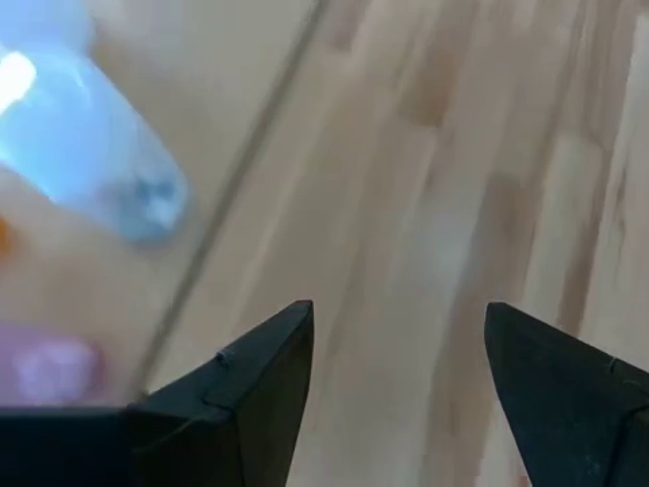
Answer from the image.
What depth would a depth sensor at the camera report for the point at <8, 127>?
11.1 cm.

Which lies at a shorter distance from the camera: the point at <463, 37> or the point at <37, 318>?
The point at <37, 318>.

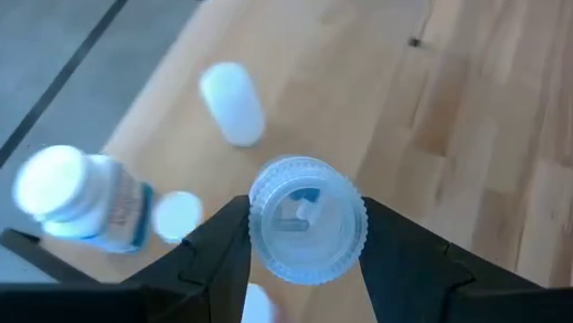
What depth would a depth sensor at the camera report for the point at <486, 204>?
37.8 cm.

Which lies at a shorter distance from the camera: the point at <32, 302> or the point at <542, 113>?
The point at <32, 302>.

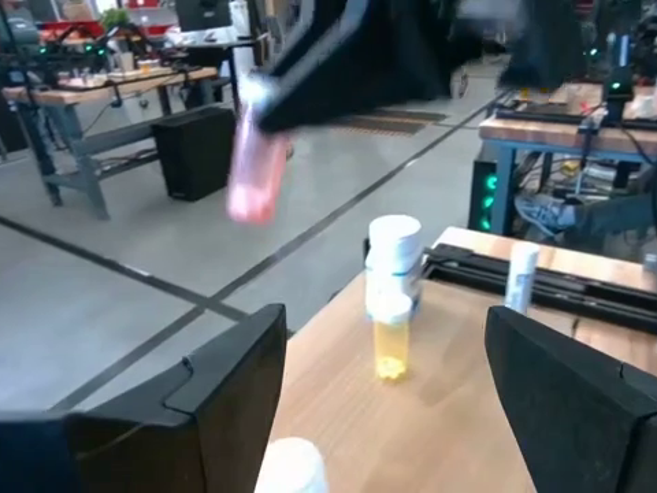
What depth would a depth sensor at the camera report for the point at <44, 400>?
170.3 cm.

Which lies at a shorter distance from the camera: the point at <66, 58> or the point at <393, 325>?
The point at <393, 325>.

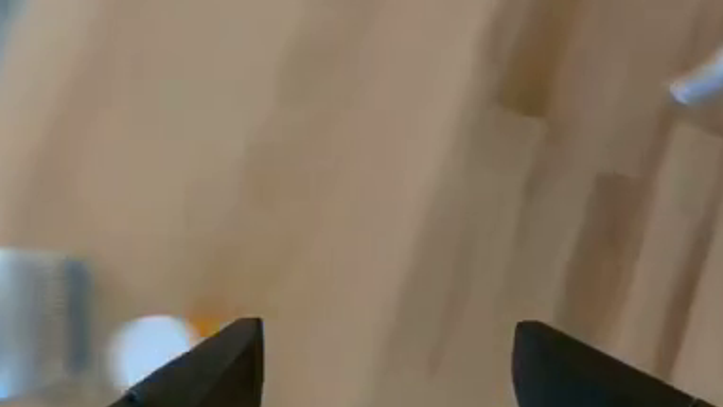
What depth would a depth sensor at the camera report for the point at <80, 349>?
24.1 cm.

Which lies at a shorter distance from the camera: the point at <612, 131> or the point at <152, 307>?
The point at <152, 307>.

